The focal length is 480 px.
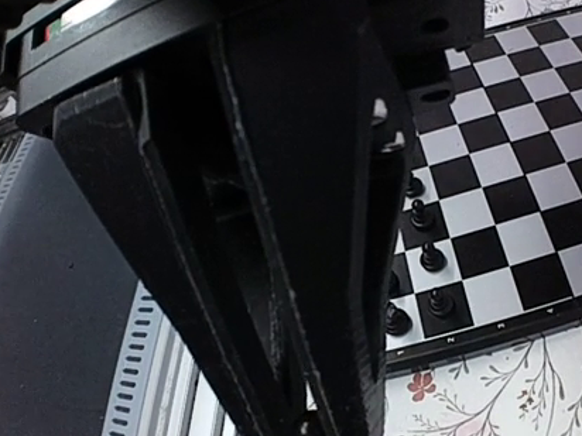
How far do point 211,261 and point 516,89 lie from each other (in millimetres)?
344

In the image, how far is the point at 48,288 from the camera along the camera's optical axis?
472 mm

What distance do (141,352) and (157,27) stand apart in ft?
1.165

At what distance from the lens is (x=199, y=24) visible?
6.7 cm

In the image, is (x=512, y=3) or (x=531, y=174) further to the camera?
(x=512, y=3)

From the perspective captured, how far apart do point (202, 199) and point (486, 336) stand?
23.5 centimetres

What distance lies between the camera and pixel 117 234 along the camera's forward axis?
0.078m

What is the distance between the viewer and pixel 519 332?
0.255m

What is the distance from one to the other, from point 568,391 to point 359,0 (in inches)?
10.53

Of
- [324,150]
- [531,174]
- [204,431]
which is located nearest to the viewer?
[324,150]

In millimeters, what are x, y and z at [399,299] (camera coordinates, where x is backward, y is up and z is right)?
(-298, -52, 68)

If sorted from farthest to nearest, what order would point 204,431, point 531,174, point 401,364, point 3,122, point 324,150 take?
point 3,122
point 204,431
point 531,174
point 401,364
point 324,150

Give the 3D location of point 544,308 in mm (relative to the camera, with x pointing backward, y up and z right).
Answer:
(-254, -54, 149)

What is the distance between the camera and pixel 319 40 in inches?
2.46

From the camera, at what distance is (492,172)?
1.033ft

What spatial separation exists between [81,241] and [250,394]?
0.460 metres

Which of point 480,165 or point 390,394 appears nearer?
point 390,394

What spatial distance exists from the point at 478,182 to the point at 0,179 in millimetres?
683

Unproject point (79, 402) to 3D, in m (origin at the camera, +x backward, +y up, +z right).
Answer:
(-0.379, -0.161, -0.190)

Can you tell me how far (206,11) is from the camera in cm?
6.7

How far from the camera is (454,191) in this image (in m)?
0.321

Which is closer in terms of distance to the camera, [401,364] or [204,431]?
[401,364]

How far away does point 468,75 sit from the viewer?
0.371 metres
